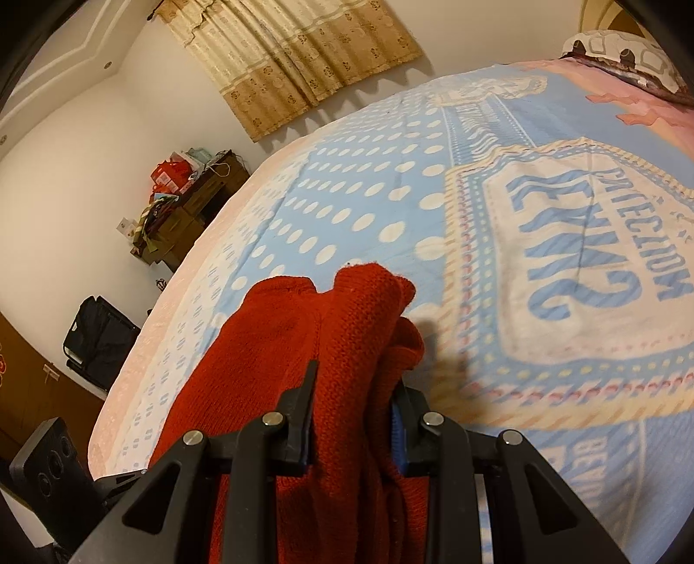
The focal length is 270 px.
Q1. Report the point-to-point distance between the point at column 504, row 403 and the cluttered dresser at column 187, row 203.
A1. 2197 millimetres.

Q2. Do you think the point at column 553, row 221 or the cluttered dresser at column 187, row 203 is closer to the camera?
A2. The point at column 553, row 221.

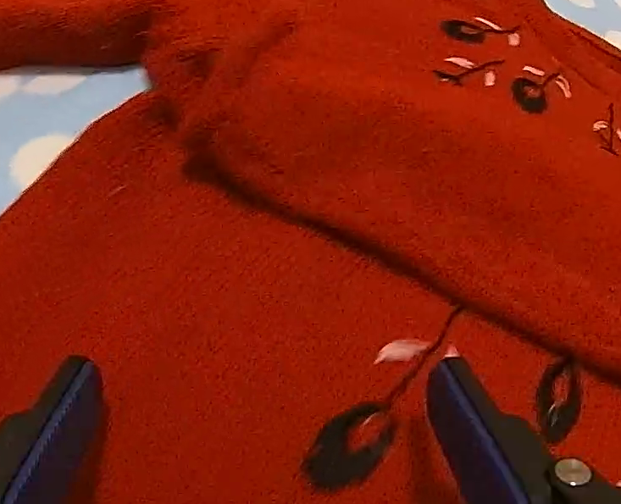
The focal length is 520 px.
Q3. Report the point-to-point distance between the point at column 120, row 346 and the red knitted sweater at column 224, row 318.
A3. 28 millimetres.

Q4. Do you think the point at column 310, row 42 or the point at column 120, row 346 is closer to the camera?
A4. The point at column 120, row 346.

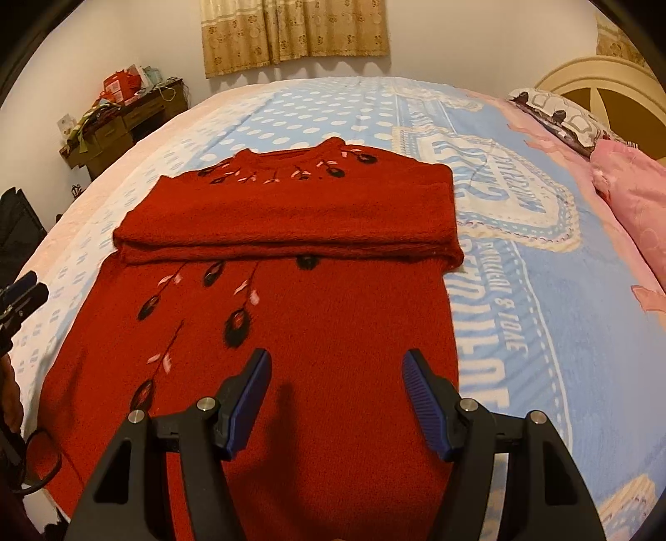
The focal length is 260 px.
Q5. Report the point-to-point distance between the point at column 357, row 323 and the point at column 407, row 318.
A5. 32 millimetres.

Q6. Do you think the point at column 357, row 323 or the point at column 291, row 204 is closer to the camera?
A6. The point at column 357, row 323.

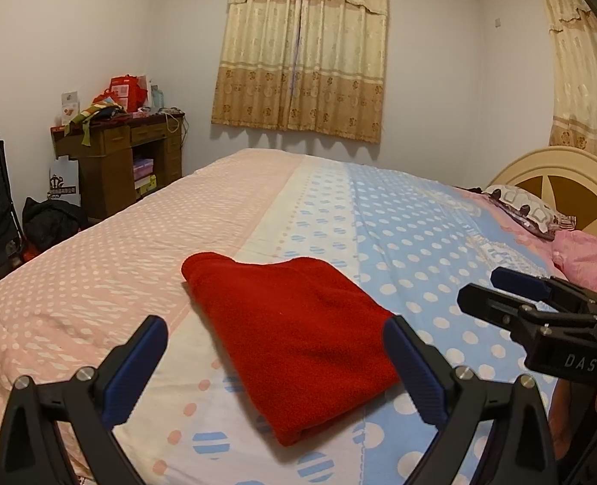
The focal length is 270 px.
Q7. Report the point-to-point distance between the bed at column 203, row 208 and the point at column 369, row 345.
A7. 499 millimetres.

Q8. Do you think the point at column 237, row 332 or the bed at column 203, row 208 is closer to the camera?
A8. The point at column 237, row 332.

